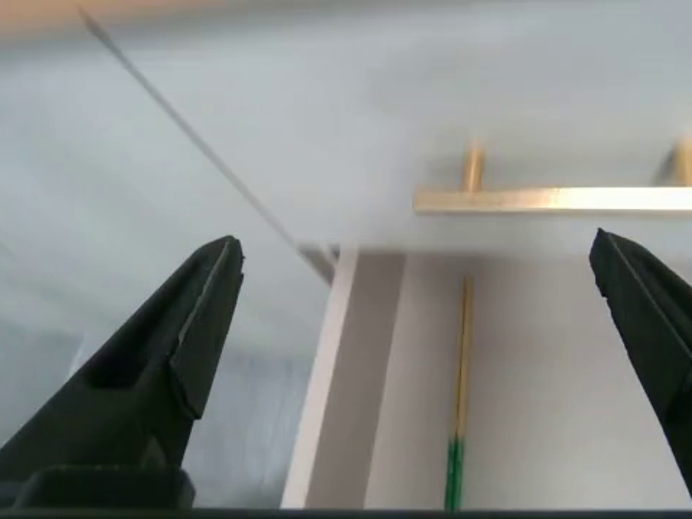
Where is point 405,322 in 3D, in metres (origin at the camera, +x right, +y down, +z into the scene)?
(0.067, 0.070, 0.521)

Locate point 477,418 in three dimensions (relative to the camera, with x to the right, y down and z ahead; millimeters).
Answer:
(134, 162, 467)

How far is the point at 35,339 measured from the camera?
108.4 centimetres

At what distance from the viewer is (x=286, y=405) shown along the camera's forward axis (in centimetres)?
95.9

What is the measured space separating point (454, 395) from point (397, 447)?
7.9cm

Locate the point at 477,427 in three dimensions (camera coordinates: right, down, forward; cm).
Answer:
(13.3, 17.0, 46.4)

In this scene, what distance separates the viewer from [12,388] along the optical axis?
41.18 inches

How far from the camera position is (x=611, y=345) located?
17.84 inches

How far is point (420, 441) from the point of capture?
0.472 meters

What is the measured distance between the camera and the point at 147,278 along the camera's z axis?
1.953ft

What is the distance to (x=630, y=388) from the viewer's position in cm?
43.4

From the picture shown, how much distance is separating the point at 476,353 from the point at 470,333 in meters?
0.022

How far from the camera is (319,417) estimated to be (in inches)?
14.37

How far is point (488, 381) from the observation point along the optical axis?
0.478 m
